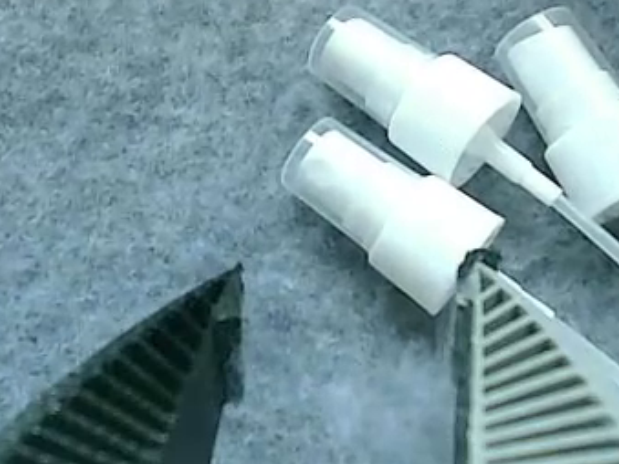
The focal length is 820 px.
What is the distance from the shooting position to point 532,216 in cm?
17.3

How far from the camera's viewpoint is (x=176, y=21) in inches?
7.55

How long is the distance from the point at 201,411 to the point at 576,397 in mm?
50

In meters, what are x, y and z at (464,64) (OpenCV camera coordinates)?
(0.030, -0.032, 0.159)

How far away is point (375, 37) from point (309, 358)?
6.7 centimetres

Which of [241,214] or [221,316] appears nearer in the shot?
[221,316]

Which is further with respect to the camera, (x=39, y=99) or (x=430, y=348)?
(x=39, y=99)

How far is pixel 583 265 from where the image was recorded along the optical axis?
0.556ft

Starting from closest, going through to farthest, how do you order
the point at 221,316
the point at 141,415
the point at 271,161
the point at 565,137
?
1. the point at 141,415
2. the point at 221,316
3. the point at 565,137
4. the point at 271,161

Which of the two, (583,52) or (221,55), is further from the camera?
(221,55)

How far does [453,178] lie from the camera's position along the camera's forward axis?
0.162 metres

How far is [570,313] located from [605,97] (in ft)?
0.140

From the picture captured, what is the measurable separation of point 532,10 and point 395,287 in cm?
7.0

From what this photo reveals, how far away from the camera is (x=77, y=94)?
18.9 centimetres

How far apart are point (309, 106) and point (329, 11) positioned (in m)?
0.024

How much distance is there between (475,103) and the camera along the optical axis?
155 mm

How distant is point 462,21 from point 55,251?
0.343 feet

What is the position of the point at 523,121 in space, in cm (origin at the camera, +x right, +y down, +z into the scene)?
(4.5, -2.4, 17.7)

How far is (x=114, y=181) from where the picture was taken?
0.183 meters

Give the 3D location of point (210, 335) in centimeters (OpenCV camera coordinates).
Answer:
(-1.5, 1.5, 12.3)

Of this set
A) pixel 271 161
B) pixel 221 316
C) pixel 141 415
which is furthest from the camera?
pixel 271 161

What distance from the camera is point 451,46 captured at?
183mm

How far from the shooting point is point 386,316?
0.171 metres
